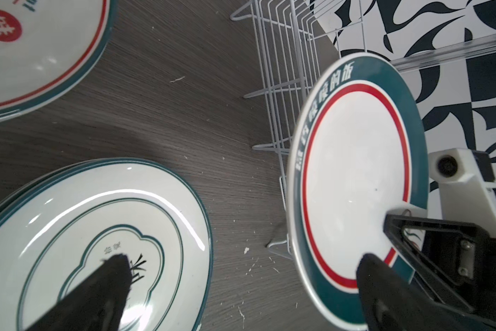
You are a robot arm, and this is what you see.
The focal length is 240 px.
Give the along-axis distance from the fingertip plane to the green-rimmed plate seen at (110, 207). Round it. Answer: 7 centimetres
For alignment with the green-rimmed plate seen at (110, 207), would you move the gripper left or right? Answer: left
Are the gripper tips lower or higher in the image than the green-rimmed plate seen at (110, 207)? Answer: lower
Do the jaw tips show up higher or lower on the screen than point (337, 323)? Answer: higher
